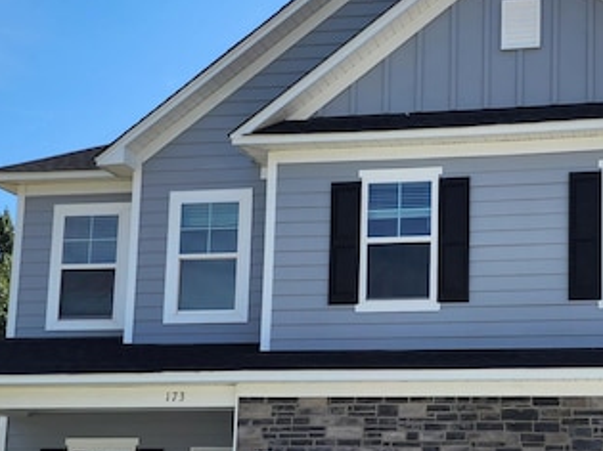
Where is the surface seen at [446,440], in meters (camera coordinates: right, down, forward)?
(1.55, 2.31, 11.18)

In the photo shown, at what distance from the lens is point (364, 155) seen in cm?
1266

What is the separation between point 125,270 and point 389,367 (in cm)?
524

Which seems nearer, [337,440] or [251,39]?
[337,440]

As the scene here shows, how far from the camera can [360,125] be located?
12739mm

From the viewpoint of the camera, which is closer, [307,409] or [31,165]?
[307,409]

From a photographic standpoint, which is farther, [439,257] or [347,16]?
[347,16]

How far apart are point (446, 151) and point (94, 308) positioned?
5.75 m

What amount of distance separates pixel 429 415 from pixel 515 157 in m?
3.12

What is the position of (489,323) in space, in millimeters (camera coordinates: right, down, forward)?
(2105, 1105, 11759)

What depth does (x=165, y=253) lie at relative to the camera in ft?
46.9

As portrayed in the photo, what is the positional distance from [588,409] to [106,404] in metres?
5.69

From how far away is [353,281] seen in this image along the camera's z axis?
12.4m

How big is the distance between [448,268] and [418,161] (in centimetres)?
135

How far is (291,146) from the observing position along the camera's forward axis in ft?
42.0

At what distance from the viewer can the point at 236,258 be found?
46.0 ft

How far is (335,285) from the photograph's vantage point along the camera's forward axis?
12.4 meters

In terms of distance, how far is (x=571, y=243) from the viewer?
11589mm

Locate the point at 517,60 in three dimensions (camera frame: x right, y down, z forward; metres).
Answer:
(2.56, -1.97, 12.52)

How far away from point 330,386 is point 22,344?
16.7ft

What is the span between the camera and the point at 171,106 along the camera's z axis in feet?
47.7
